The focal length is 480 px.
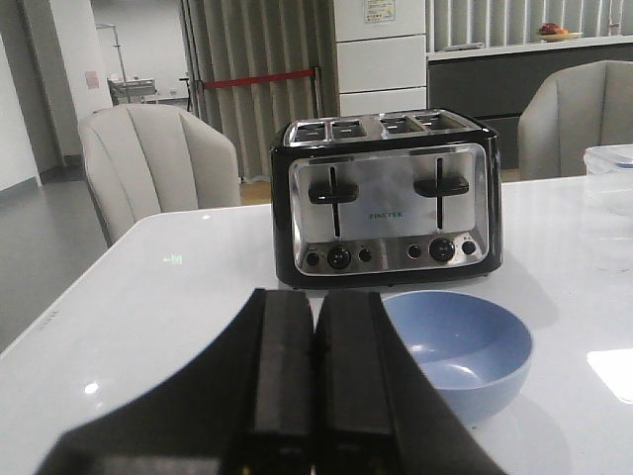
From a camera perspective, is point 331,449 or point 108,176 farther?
point 108,176

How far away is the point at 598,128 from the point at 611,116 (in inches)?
2.14

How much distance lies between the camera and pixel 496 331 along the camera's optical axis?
0.403m

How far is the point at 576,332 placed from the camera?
460mm

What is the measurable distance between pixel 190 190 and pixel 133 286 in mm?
1105

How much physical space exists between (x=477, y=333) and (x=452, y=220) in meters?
0.157

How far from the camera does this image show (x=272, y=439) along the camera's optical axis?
7.3 centimetres

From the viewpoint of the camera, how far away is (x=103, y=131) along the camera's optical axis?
1.421 metres

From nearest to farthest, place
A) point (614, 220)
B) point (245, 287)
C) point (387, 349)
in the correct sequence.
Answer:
point (387, 349), point (245, 287), point (614, 220)

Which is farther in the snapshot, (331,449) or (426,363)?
(426,363)

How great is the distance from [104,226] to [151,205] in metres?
0.185

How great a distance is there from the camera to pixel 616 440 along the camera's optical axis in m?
0.335

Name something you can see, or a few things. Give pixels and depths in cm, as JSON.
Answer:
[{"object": "blue bowl", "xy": [460, 346], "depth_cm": 42.0}]

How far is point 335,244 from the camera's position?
1.807ft

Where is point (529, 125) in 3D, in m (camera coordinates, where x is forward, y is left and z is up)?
(1.692, -0.736, 0.313)

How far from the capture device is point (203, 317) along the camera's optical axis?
0.547 metres

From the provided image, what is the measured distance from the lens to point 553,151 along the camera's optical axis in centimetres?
172.8

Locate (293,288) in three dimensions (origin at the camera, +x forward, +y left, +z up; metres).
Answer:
(0.588, 0.029, -0.089)
